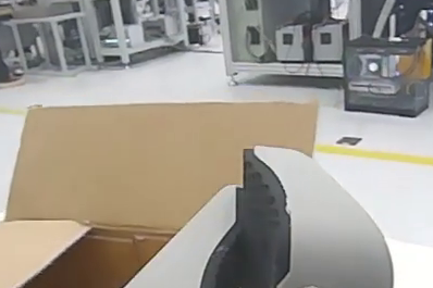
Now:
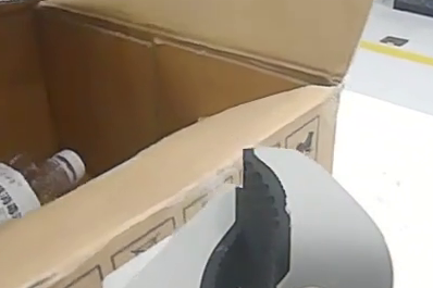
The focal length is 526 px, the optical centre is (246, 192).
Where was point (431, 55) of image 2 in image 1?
[383, 150]
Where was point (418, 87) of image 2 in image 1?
[376, 181]
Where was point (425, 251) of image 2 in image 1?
out of view
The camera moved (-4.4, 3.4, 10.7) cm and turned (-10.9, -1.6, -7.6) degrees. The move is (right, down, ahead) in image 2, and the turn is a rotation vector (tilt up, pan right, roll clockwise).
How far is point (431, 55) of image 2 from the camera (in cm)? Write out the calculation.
In image 1: (383, 150)
Lens distortion: too large to triangulate
Depth by eye: about 240.1 cm
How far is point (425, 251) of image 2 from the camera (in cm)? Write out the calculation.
In image 1: out of view, so can't triangulate
Depth by eye: about 41.8 cm
